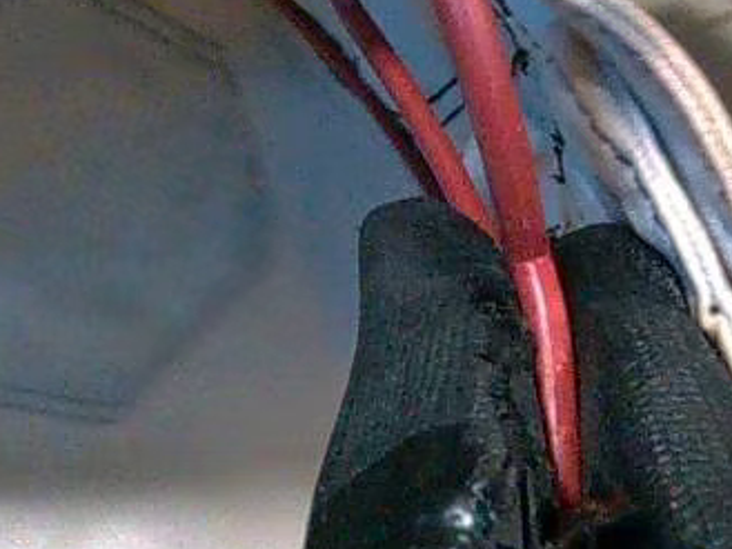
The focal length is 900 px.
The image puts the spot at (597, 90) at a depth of 3 inches.
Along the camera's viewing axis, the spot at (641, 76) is 3 inches out.
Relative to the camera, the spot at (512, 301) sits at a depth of 3 inches.
